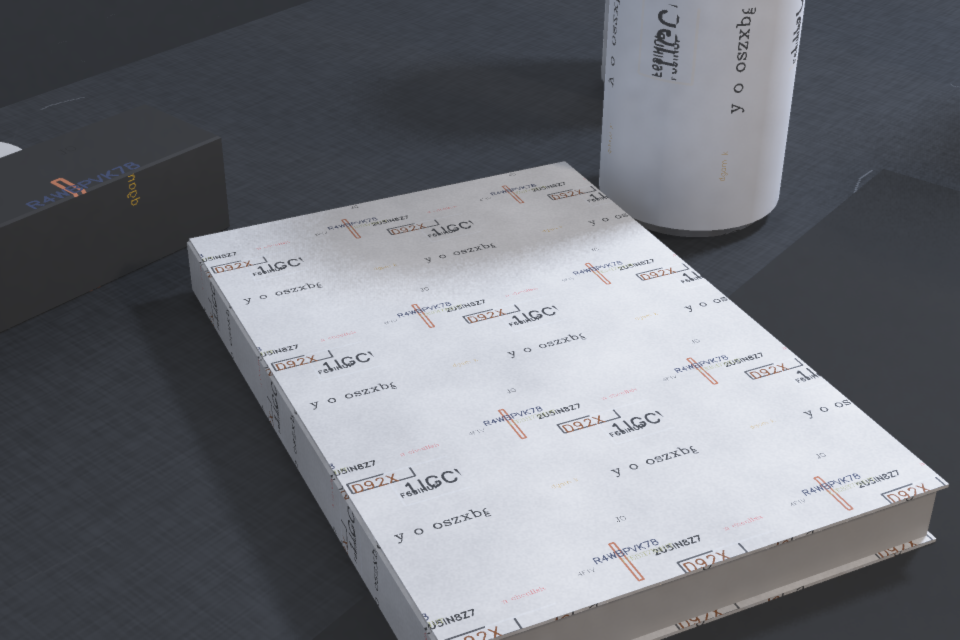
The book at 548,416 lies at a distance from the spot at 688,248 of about 14.2 cm.
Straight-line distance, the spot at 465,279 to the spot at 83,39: 252.8 cm.
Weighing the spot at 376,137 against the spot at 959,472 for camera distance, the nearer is the spot at 959,472.
